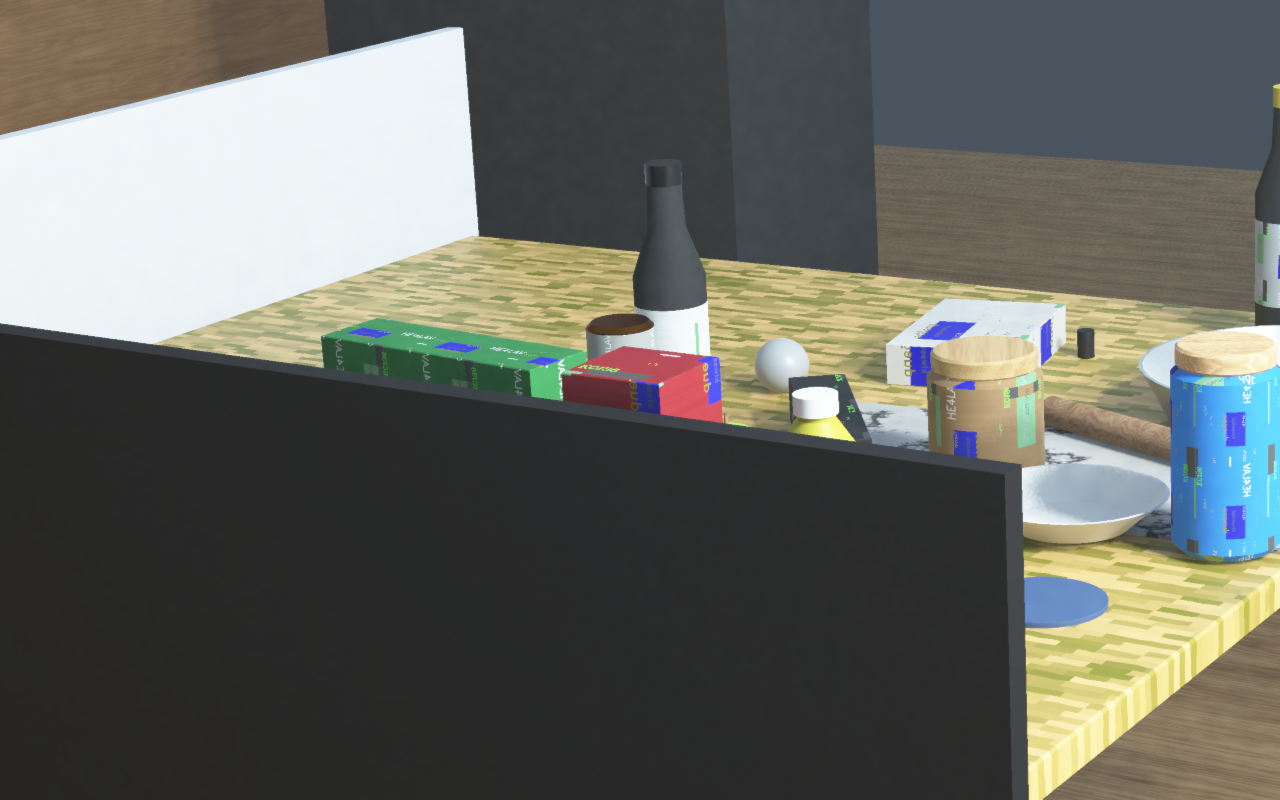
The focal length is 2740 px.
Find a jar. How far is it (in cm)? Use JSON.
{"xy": [1225, 445], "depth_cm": 186.9}
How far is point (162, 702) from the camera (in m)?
1.955
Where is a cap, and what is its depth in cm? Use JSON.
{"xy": [1085, 343], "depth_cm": 242.7}
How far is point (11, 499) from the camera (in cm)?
199.3
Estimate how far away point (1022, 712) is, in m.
1.551
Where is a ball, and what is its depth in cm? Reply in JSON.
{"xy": [780, 363], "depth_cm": 235.7}
